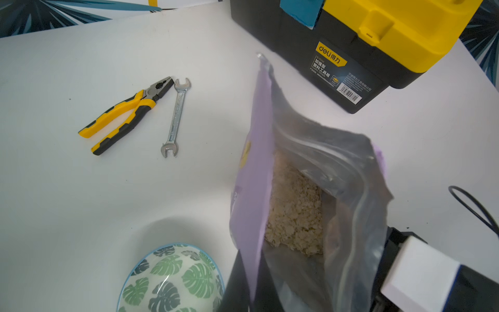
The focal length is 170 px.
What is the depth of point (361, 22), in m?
0.21
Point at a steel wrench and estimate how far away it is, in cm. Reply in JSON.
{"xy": [175, 116], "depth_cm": 31.9}
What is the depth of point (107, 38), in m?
0.37
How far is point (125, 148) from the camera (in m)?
0.30
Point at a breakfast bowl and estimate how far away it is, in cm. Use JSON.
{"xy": [172, 278], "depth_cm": 24.2}
